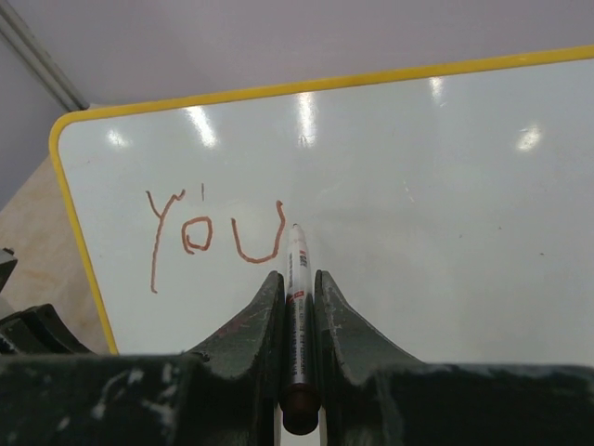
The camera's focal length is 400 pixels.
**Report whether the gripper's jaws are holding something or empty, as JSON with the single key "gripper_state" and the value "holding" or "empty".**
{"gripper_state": "holding"}

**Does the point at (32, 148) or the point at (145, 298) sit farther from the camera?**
The point at (32, 148)

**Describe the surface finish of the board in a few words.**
Smooth and glossy

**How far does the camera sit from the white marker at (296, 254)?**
6.4 in

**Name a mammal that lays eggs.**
The platypus

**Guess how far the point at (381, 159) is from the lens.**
8.8 in

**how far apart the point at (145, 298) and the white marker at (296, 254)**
6.8 in

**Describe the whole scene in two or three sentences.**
A black gripper holds a slim white marker with a dark reddish end in front of a white board with a yellow border. Reddish-brown handwriting on the left part of the board reads "YOU", and several bright light reflections show near its top. A plain greyish surface is visible beyond the board.

